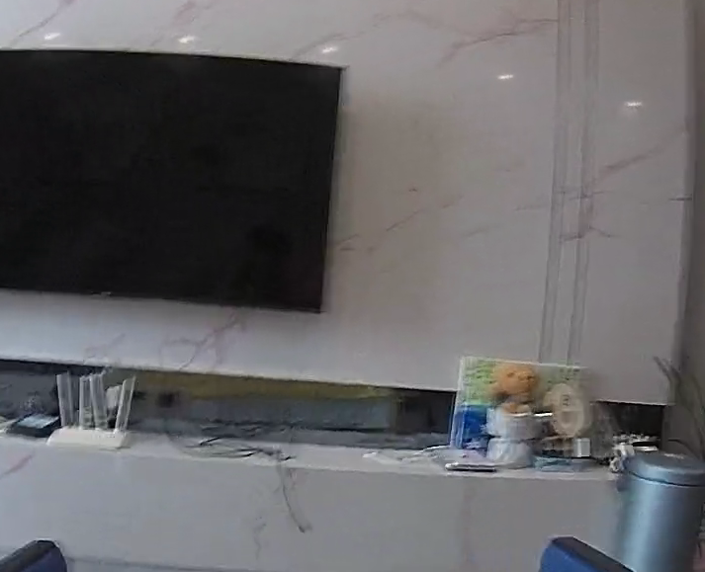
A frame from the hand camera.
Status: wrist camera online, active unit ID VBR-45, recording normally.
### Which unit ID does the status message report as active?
The active unit ID is VBR-45.

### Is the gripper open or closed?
The gripper is open, with its two blue tips wide apart.

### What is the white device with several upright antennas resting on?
The white marble ledge

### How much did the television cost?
Can't tell from the photo

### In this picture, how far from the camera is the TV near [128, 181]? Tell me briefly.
Somewhere near 1.77 meters.

